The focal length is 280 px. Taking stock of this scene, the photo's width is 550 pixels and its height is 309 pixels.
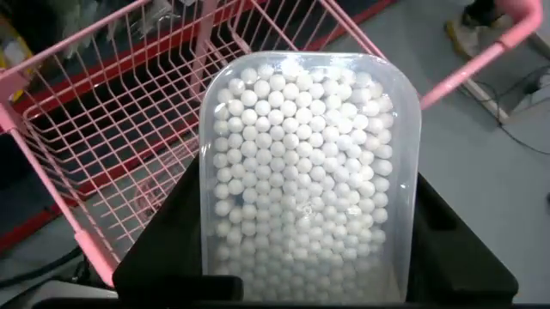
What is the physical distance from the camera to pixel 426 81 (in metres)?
1.388

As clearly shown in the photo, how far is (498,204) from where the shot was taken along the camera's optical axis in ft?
4.153

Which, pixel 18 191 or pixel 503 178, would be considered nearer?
pixel 18 191

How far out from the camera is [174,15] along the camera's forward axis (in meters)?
0.662

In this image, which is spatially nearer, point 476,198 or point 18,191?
point 18,191

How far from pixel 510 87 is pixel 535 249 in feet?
2.681

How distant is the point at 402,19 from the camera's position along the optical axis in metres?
1.446

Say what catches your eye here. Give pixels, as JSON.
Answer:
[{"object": "cart", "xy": [113, 163]}]

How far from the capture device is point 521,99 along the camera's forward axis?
4.788 feet

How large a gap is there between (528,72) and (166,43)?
1876mm

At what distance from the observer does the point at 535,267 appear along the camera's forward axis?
1.221m

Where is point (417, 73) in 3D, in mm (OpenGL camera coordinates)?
(728, 414, -1387)

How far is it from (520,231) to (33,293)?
180.3 cm

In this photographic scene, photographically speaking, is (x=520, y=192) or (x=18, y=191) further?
(x=520, y=192)

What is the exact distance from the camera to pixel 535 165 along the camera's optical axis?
4.486 feet

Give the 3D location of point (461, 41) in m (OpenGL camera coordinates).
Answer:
(0.966, 0.585, -1.407)

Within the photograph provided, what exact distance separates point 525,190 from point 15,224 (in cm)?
204.2

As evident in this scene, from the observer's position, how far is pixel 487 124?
137.0 centimetres
